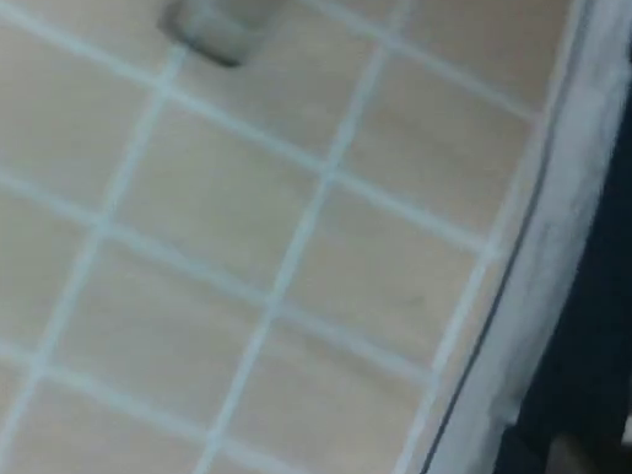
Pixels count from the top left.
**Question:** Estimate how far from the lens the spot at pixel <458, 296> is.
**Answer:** 31.2cm

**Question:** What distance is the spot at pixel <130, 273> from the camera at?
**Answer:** 28.8cm

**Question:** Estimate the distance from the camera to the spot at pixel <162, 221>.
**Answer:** 29.0cm

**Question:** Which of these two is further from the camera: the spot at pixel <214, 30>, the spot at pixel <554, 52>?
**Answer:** the spot at pixel <554, 52>

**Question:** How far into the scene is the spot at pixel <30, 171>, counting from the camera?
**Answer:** 28.1cm

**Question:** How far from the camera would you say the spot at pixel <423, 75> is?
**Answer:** 31.2cm

